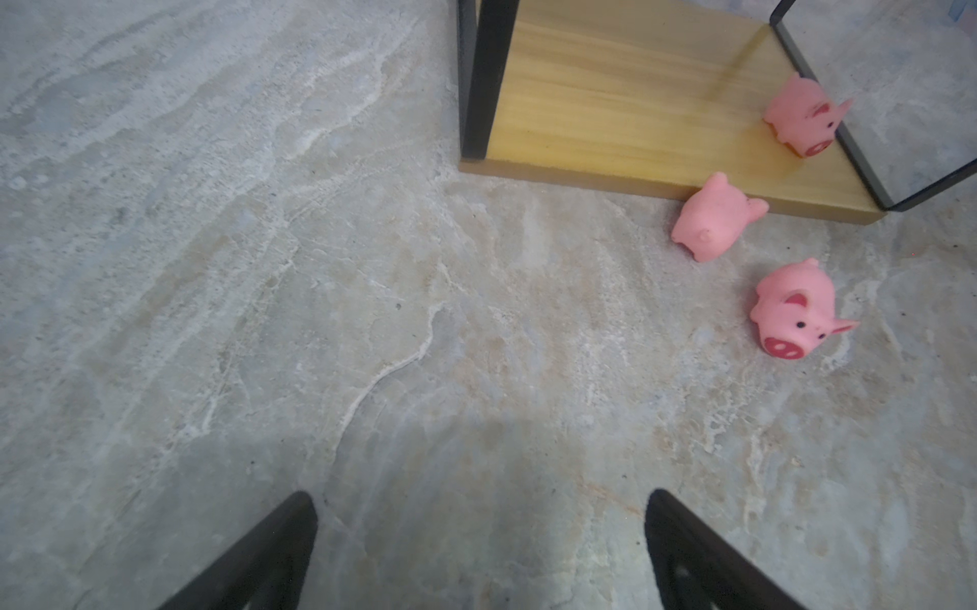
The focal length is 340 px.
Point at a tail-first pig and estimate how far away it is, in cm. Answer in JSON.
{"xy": [711, 219], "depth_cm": 17.7}
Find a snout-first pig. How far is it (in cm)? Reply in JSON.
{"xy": [793, 311], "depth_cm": 16.6}
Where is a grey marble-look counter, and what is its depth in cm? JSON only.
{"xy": [265, 275], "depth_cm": 14.6}
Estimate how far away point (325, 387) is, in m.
0.134
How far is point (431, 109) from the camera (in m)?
0.202
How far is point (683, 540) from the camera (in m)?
0.077
